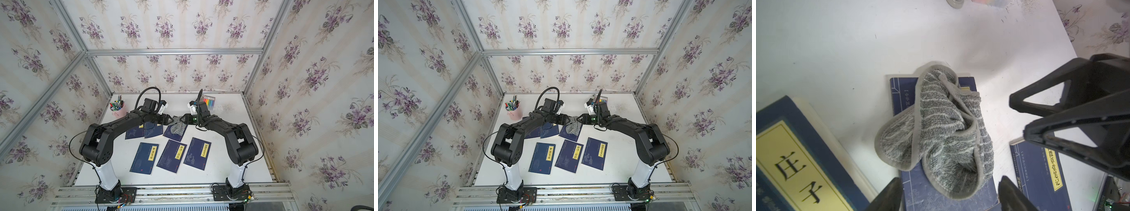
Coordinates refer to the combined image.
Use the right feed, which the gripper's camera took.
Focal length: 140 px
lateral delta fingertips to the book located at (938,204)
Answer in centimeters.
Probably 1.8 centimeters to the left.
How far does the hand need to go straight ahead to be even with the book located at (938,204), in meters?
About 0.040 meters, forward only.
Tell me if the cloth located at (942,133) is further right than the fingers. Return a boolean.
False
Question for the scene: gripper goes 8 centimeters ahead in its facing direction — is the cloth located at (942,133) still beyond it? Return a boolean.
False
